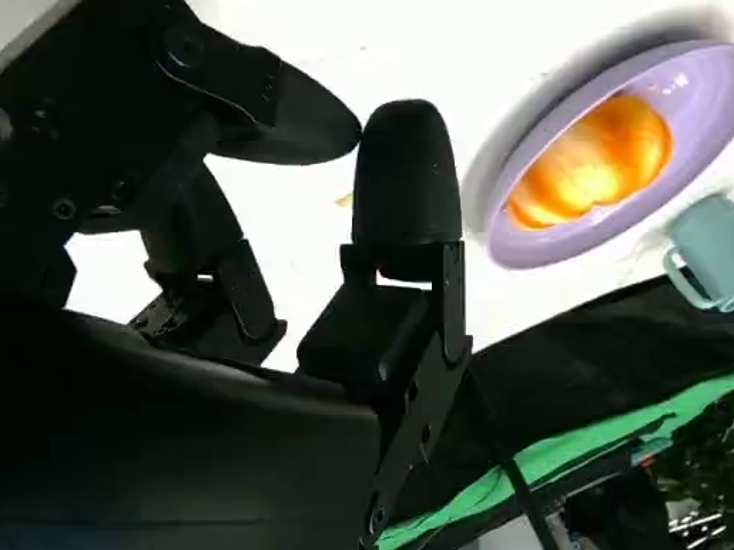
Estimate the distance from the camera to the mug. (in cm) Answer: 49.3
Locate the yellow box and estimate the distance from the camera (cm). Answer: no yellow box visible
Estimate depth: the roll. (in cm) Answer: 30.2
